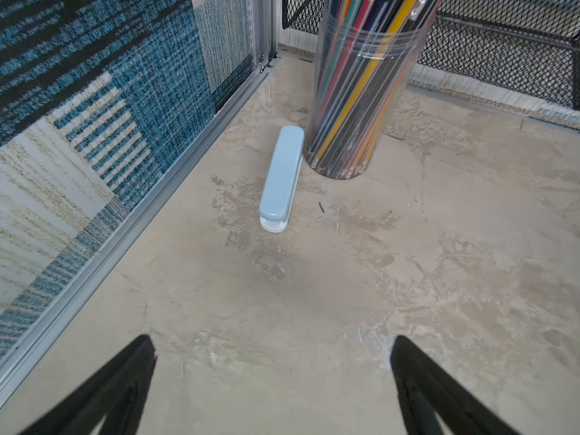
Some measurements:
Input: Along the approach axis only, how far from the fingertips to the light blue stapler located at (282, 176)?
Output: Roughly 18 cm ahead of the tips.
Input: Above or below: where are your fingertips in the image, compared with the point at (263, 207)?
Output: In the image, the fingertips are below the point at (263, 207).
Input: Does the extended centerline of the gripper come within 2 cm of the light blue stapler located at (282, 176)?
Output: Yep
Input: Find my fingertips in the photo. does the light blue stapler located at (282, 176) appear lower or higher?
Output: The light blue stapler located at (282, 176) is higher in the photo.
